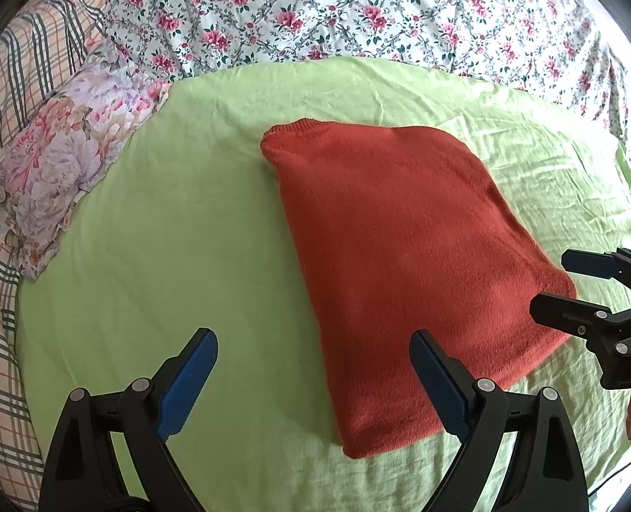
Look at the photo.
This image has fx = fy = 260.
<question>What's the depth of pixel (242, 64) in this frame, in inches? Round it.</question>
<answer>15 inches or so.</answer>
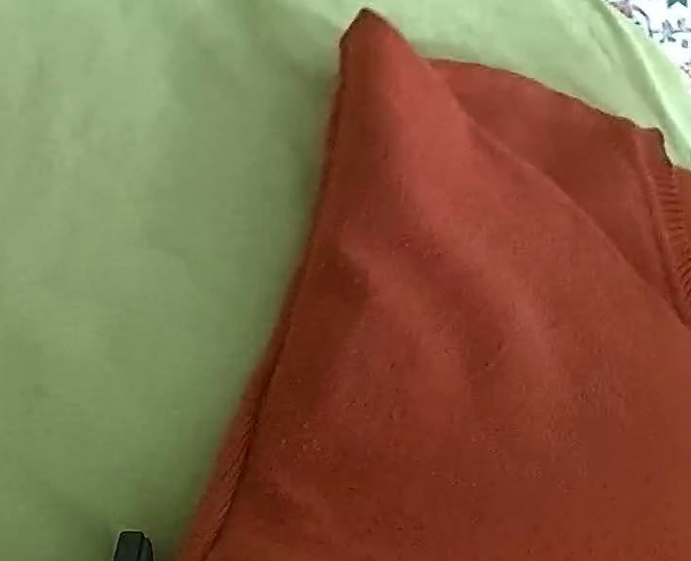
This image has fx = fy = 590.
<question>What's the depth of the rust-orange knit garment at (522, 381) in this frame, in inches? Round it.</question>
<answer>6 inches or so.</answer>
